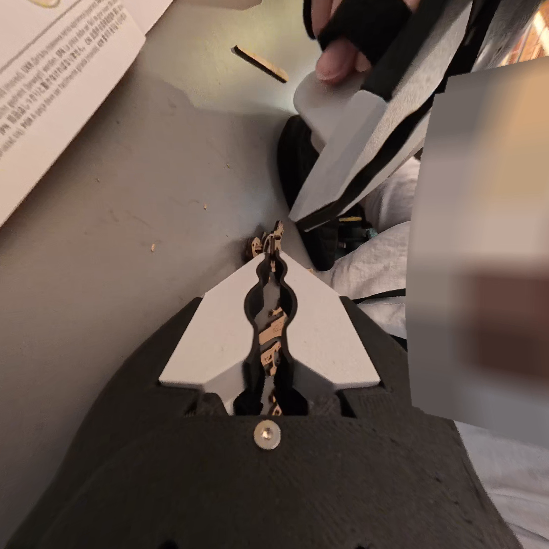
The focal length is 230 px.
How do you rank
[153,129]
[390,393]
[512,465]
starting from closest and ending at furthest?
[390,393]
[153,129]
[512,465]

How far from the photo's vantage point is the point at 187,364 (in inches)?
2.73

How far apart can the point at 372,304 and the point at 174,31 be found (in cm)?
32.8

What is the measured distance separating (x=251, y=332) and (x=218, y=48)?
0.594ft

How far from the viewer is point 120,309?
0.087m

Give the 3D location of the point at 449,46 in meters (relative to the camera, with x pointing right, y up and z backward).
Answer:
(0.070, 0.091, -0.092)

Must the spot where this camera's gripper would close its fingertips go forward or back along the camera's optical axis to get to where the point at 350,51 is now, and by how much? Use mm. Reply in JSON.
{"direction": "back", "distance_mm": 48}

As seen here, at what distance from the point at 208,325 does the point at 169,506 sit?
0.158 ft

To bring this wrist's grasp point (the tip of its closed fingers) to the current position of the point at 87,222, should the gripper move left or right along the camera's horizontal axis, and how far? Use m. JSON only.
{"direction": "left", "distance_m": 0.064}

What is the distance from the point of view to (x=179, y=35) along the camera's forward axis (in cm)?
12.0

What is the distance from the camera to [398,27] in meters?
0.093

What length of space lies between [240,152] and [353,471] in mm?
178

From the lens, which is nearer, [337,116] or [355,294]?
[337,116]

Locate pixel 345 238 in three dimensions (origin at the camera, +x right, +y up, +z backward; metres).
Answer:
(0.375, 0.187, -1.211)

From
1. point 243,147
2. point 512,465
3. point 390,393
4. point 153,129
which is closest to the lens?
point 390,393

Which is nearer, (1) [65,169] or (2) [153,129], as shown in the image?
(1) [65,169]

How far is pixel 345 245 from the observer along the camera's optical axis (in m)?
1.002

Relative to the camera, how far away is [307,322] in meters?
0.083

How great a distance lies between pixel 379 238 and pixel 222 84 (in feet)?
1.019

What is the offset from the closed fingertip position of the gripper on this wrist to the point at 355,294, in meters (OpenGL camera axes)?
(0.123, -0.045, -0.195)

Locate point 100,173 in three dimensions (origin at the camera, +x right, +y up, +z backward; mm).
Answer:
(-63, 36, -83)

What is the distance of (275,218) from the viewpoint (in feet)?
0.688

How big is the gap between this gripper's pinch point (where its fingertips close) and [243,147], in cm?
8.3

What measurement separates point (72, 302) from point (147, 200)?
0.049 metres

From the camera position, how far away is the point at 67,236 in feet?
0.242

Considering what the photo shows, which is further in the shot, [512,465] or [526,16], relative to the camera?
[512,465]

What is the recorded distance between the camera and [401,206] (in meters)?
0.369
